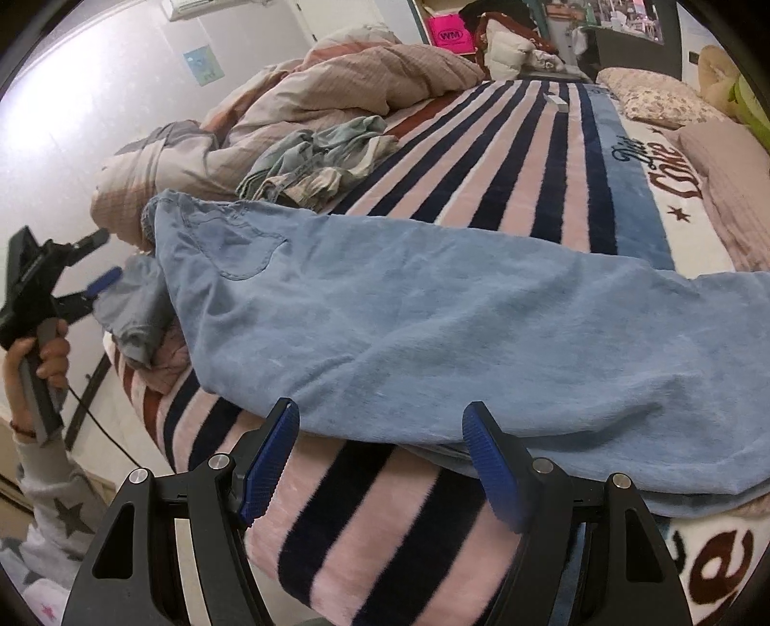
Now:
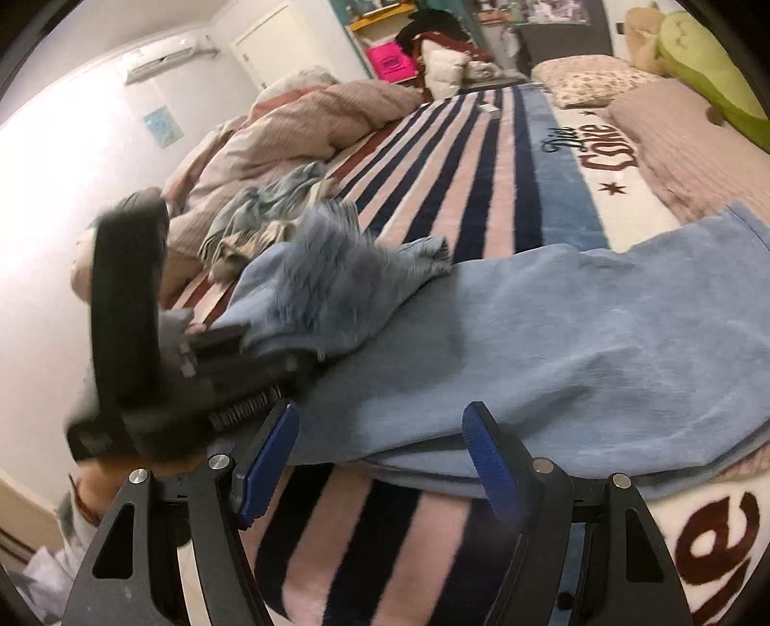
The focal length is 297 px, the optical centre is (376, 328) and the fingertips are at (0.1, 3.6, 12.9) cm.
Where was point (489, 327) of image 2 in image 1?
[573, 330]
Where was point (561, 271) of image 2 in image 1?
[638, 286]
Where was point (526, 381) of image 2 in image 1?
[606, 390]
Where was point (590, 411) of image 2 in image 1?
[659, 429]
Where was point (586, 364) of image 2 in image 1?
[663, 384]
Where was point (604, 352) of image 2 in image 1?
[679, 376]
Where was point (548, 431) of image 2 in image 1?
[622, 442]
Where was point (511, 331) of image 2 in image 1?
[593, 340]
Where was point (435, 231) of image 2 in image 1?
[509, 212]
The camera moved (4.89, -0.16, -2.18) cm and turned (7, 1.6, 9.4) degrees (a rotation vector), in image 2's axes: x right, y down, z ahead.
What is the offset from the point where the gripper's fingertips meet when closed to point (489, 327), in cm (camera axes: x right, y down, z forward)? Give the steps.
In image 1: (573, 330)
Lens distortion: too large to triangulate
Depth ≈ 18.6 cm
Right of the camera ≈ 7.4 cm
Down from the camera ≈ -0.1 cm
Offset = (right, down, depth) − fingertips = (7.4, -0.1, 18.6) − (0.1, 3.6, 12.9) = (7.3, -3.7, 5.7) cm
Is that point where the fingertips would close? no
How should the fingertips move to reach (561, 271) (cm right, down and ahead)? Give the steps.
In image 1: (638, 286)
Lens distortion: too large to triangulate
Depth ≈ 18.1 cm
Right of the camera ≈ 13.3 cm
Down from the camera ≈ -4.1 cm
Offset = (right, down, depth) − fingertips = (13.3, -4.1, 18.1) − (0.1, 3.6, 12.9) = (13.2, -7.7, 5.2) cm
Is that point where the fingertips would close? no
